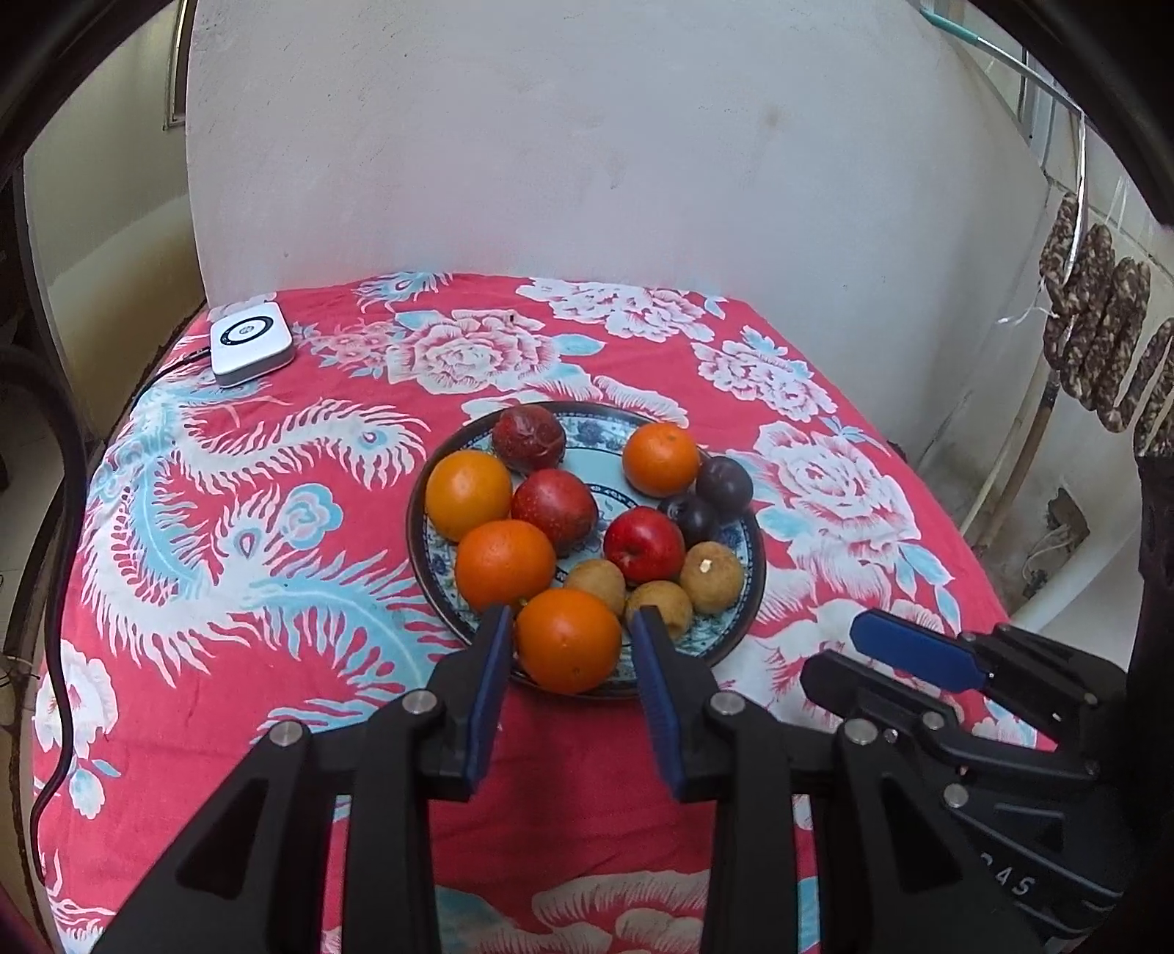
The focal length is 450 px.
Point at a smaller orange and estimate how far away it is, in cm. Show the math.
Pixel: (662, 459)
Edge pixels: (622, 460), (700, 460)
Span in pixels = 700 − 622 = 78 px
True span ≈ 3.5 cm
Depth = focal length × true span ÷ span in pixels = 450 × 3.5 ÷ 78 = 20.2 cm
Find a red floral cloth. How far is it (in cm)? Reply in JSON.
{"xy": [242, 588], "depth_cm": 14.5}
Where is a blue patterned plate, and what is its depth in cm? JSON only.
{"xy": [596, 428], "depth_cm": 22.7}
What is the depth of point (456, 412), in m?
0.234
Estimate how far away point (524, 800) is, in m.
0.117
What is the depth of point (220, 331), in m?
0.238
